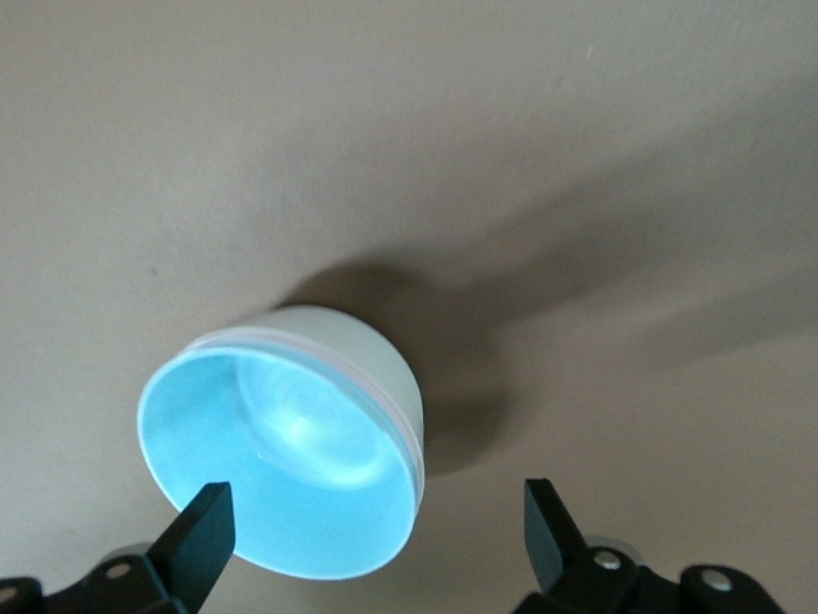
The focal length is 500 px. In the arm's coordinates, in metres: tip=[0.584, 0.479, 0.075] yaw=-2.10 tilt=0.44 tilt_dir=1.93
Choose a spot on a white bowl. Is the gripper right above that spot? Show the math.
White bowl: at (339, 343)
Going straight down, the gripper lands at: (400, 442)
Error right in the image ≈ -0.026 m
Error up in the image ≈ 0.032 m
Image right, in the arm's axes = (cos(yaw), sin(yaw)) = (cos(-2.10), sin(-2.10)) = (-0.505, -0.863)
Image up, in the arm's axes = (-sin(yaw), cos(yaw)) = (0.863, -0.505)
Move = error right × image right + error up × image up = -0.026 × (-0.505, -0.863) + 0.032 × (0.863, -0.505) = (0.041, 0.006) m
New position = tip + move = (0.584, 0.479) + (0.041, 0.006) = (0.625, 0.485) m
Distance to move = √(0.041² + 0.006²) = 0.041 m
Lined up (within 0.02 m)? 0.041 ≥ 0.02, so no
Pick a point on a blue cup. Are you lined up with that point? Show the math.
Blue cup: at (384, 390)
Going straight down, the gripper lands at: (400, 442)
Error right in the image ≈ -0.008 m
Error up in the image ≈ 0.019 m
Image right, in the arm's axes = (cos(yaw), sin(yaw)) = (cos(-2.10), sin(-2.10)) = (-0.505, -0.863)
Image up, in the arm's axes = (-sin(yaw), cos(yaw)) = (0.863, -0.505)
Move = error right × image right + error up × image up = -0.008 × (-0.505, -0.863) + 0.019 × (0.863, -0.505) = (0.020, -0.003) m
New position = tip + move = (0.584, 0.479) + (0.020, -0.003) = (0.604, 0.476) m
Distance to move = √(0.020² + (-0.003)²) = 0.02022 m
Lined up (within 0.02 m)? 0.02022 ≥ 0.02, so no
